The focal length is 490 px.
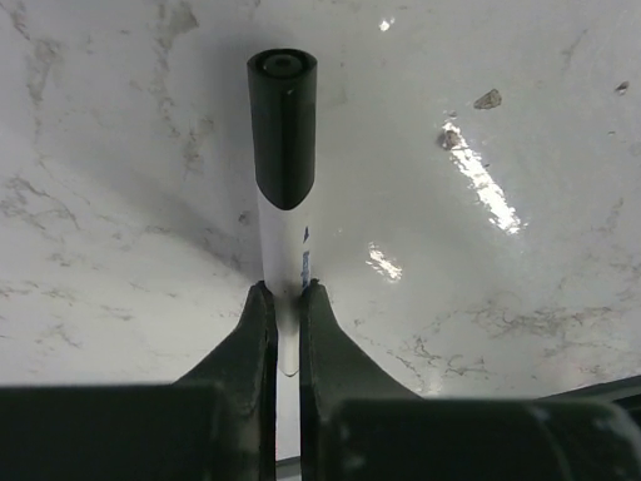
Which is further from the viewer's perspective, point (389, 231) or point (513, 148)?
point (389, 231)

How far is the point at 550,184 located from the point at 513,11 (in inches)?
2.00

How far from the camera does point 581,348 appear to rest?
20.1 centimetres

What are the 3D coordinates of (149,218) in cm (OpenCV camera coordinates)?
(-4.5, -0.6, 12.8)

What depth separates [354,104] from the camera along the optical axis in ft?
0.340

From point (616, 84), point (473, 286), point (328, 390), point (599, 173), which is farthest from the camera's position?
point (473, 286)

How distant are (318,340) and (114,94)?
65 mm

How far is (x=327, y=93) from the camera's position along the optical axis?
10.1 cm

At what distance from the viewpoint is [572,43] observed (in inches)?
3.74

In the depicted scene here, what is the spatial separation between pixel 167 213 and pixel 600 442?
0.113 metres

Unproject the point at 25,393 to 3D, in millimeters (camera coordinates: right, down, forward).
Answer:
(-21, 11, 34)

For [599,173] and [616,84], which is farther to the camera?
[599,173]

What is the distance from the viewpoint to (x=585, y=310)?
0.177 meters

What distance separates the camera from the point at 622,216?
136 millimetres

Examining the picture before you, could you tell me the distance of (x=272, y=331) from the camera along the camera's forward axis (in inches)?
4.28

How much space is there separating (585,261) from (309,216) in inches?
3.44

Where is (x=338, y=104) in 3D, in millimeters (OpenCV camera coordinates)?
(4, -29, 103)

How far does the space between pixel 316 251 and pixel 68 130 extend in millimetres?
71

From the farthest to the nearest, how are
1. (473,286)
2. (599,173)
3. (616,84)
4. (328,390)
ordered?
(473,286), (599,173), (616,84), (328,390)

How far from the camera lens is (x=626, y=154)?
0.389 feet

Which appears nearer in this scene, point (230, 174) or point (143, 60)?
point (143, 60)

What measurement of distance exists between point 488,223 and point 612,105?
0.137ft

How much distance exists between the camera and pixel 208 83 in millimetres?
98
